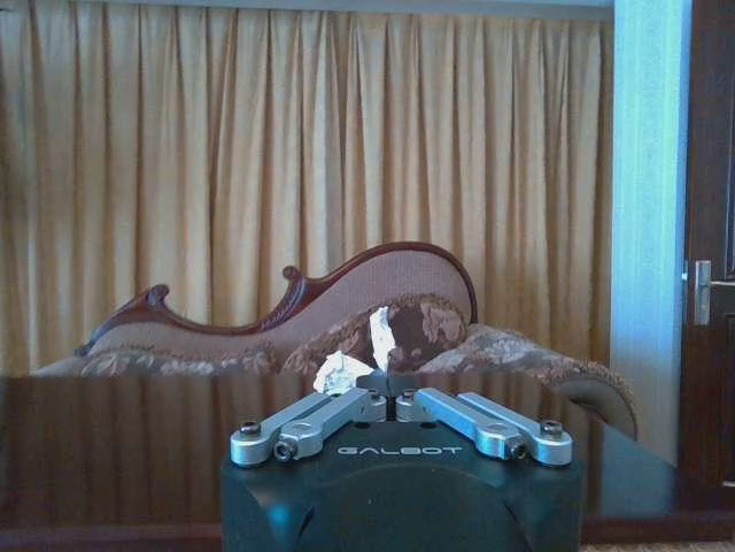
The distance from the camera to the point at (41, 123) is 7.7 ft.
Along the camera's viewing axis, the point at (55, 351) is 7.8 ft out.
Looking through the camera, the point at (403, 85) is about 8.2 ft away.
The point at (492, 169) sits 8.4 ft from the camera.
